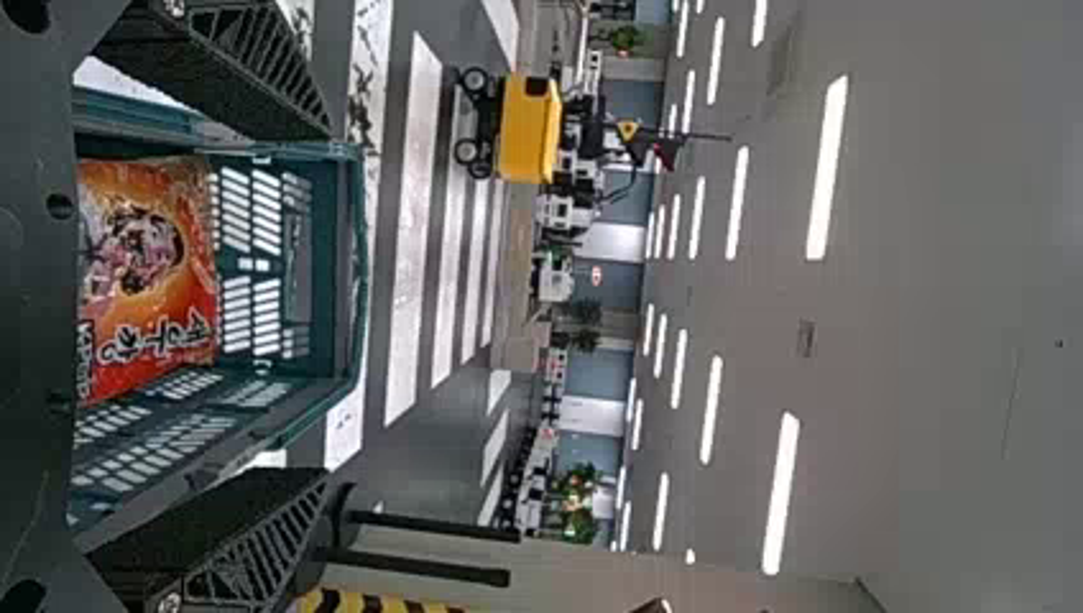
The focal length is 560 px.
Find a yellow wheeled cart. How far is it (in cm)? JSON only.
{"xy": [530, 126], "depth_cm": 407.0}
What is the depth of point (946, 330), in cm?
245.9
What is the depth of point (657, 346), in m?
11.202
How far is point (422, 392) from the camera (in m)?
3.917
